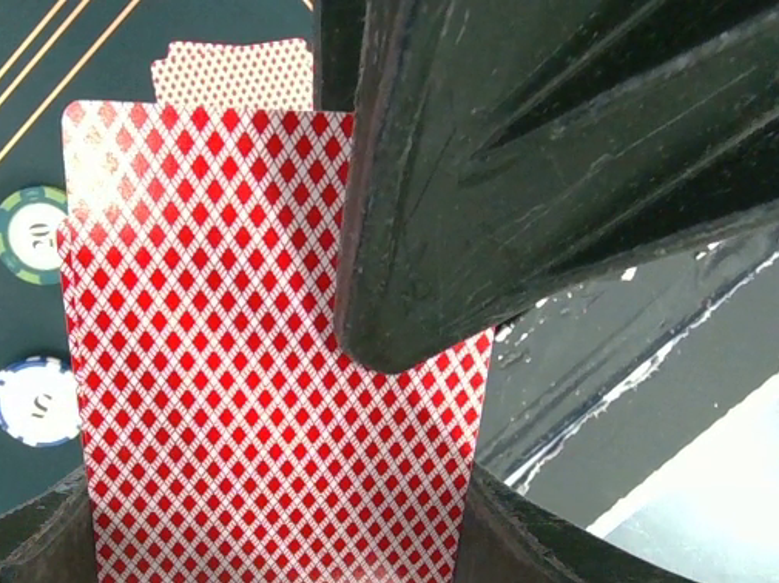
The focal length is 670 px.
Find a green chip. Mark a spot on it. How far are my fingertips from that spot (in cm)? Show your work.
Where the fingertips would meet: pixel (285, 454), depth ≈ 14.9 cm
Green chip: pixel (31, 212), depth ≈ 27.2 cm
Ahead = object depth − fingertip depth = 27.2 − 14.9 = 12.3 cm
Right of the fingertips ≈ -10.5 cm
Down from the fingertips ≈ -8.5 cm
Total distance = √(ahead² + right² + down²) = √(12.3² + (-10.5)² + (-8.5)²) = 18.3 cm
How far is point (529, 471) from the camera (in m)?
0.336
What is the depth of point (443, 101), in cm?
6.1
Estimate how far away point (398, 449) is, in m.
0.109
